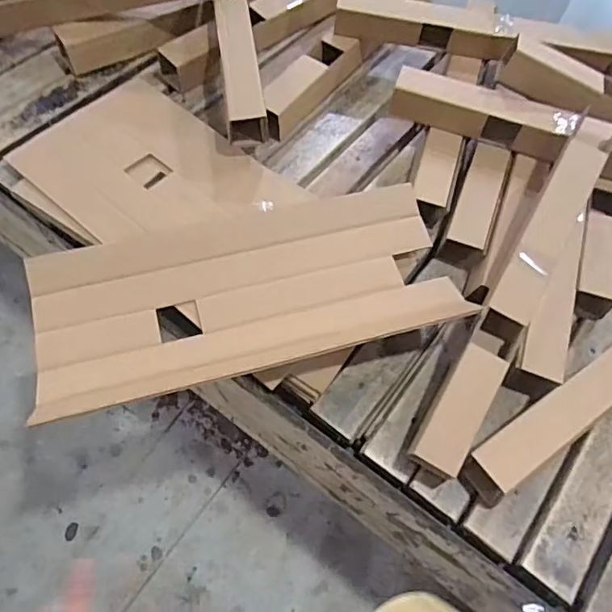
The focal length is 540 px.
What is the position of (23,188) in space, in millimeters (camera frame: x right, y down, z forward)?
(-531, -220, 1018)

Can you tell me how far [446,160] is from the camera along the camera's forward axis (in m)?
1.058

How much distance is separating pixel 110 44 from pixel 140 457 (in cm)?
97.4

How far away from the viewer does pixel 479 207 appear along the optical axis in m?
1.047

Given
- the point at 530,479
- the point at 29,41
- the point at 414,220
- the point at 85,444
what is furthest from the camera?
the point at 85,444

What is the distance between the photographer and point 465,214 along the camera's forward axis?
1046 millimetres

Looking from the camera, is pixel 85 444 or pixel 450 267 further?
pixel 85 444

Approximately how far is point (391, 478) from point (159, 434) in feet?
2.452

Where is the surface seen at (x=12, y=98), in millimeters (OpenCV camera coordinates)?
(-609, -430, 1126)

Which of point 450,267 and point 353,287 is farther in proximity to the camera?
point 450,267

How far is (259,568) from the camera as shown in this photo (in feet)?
4.153

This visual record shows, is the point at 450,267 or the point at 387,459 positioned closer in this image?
the point at 387,459

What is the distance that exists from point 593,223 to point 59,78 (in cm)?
113.7

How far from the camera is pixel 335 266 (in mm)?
938

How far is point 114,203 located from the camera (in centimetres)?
100.6

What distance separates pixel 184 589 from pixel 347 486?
1.692ft

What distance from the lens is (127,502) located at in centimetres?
132.9

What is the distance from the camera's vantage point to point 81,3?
114.8 cm

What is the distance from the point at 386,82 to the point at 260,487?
1022 mm

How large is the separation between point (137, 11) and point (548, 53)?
873 millimetres

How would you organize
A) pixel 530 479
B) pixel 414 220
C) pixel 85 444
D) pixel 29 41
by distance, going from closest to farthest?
pixel 530 479 → pixel 414 220 → pixel 29 41 → pixel 85 444

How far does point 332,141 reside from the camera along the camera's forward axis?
119.0 centimetres

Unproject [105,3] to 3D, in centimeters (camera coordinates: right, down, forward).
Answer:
(-42.7, -64.3, 115.5)
